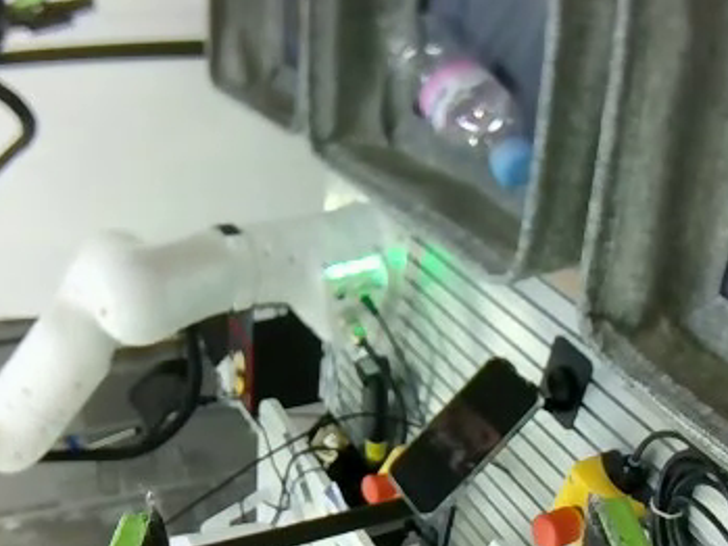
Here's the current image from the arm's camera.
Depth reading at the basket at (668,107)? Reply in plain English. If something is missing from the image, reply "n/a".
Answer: From the viewpoint of this photo, the basket at (668,107) is 0.347 m away.
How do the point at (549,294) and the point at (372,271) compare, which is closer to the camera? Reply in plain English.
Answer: Of the two, the point at (549,294) and the point at (372,271), the one nearest the camera is the point at (549,294).
